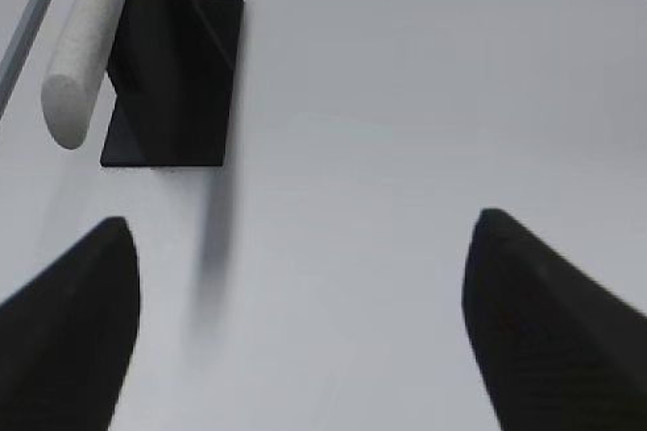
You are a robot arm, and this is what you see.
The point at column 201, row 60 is 1.7 cm above the tabletop.
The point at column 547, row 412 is 24.8 cm above the tabletop.
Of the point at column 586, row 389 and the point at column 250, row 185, the point at column 586, row 389 is higher.
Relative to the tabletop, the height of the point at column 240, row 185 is 0.0 cm.
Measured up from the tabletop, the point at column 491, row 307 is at 23.9 cm.
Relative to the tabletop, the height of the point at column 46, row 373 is 26.1 cm.
